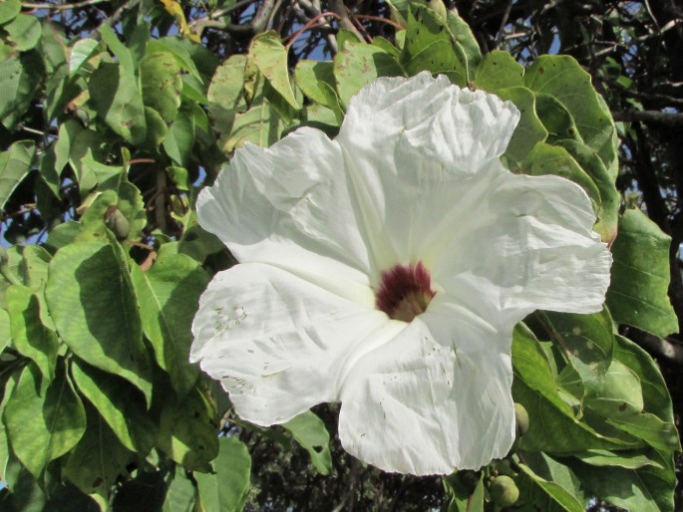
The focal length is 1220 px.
grip width for the flower petal located at <276, 341>: 0.039 meters
width (the white flower located at <391, 274>): 0.084 meters
width of the flower center tube: 0.014 meters
